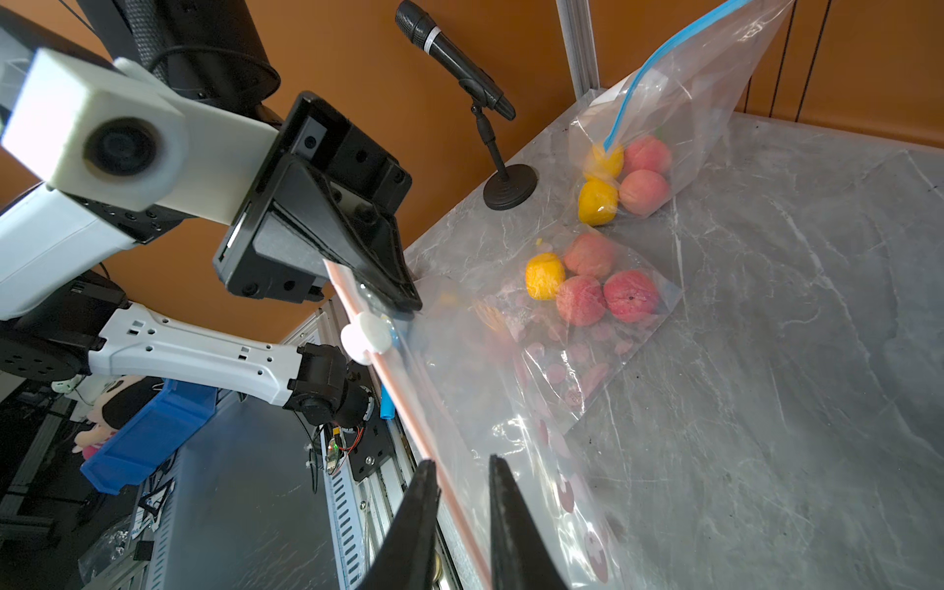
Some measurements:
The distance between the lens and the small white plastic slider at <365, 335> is 119 millimeters.
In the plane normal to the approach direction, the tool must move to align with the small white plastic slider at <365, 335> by 36 millimeters to the left and 20 millimeters up.
